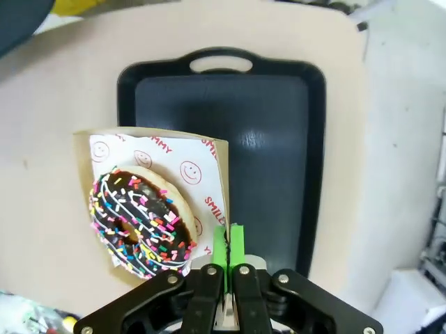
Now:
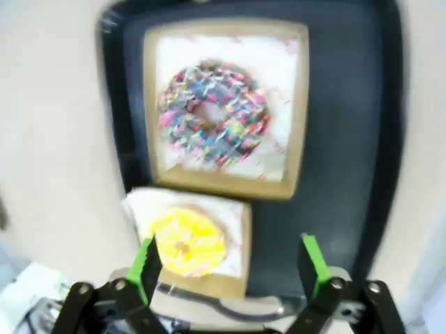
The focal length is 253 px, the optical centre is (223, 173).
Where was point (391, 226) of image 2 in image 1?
[321, 226]
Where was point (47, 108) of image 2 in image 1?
[47, 145]
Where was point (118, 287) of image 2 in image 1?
on the gripper
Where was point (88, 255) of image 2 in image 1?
[74, 279]
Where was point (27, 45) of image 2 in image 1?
[28, 85]
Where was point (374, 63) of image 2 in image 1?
[301, 119]
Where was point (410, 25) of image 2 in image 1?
[328, 91]
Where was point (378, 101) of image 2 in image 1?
[304, 143]
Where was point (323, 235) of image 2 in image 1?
[273, 236]
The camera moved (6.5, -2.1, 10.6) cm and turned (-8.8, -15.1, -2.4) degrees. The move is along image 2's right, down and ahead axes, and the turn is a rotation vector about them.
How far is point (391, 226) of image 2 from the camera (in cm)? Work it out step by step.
Same point in image 1: (321, 226)
Lens distortion: too large to triangulate
Estimated depth ≈ 24.2 cm
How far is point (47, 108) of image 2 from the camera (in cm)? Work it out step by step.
Same point in image 1: (47, 145)
Lens distortion: too large to triangulate
Estimated depth ≈ 30.2 cm
